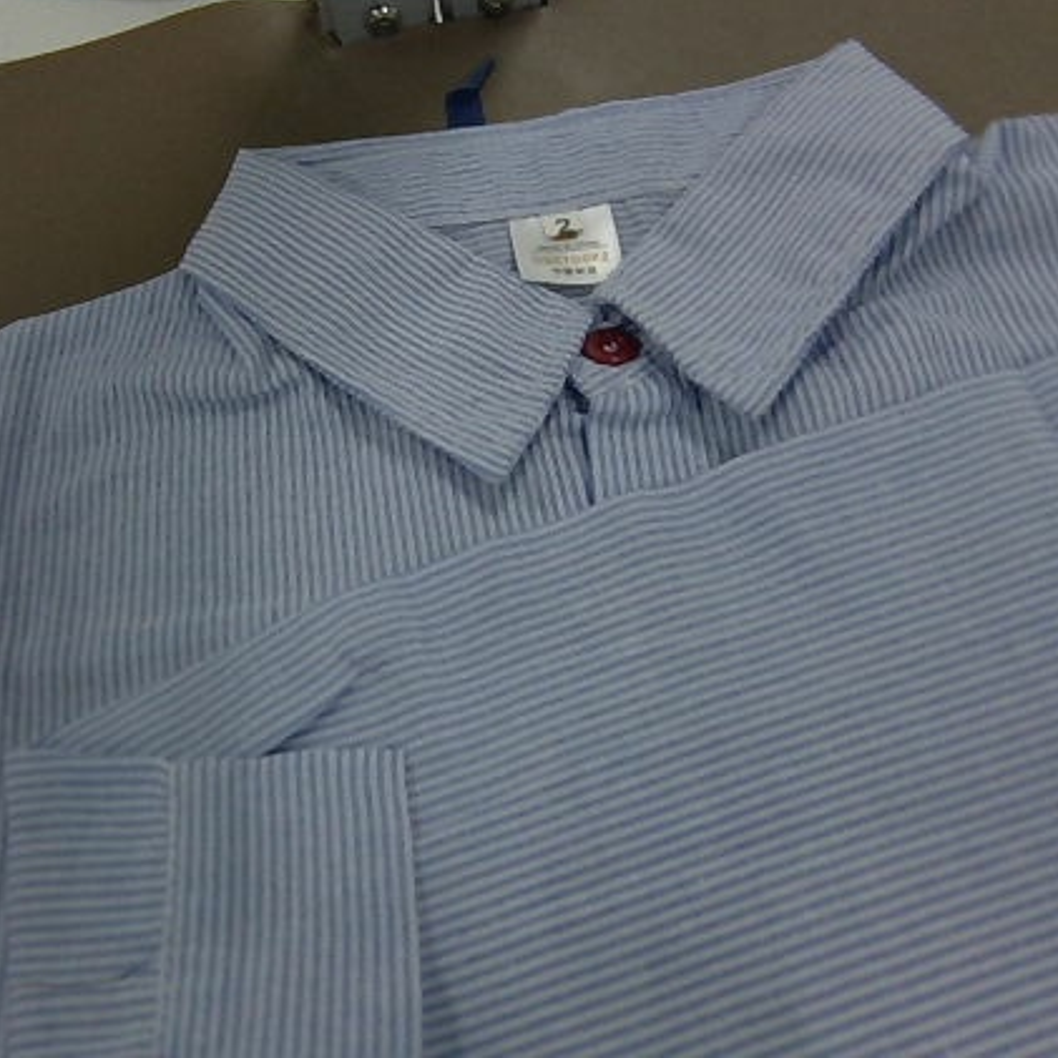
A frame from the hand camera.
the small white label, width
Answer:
roughly 25 mm
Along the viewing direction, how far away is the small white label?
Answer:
Close to 286 mm.
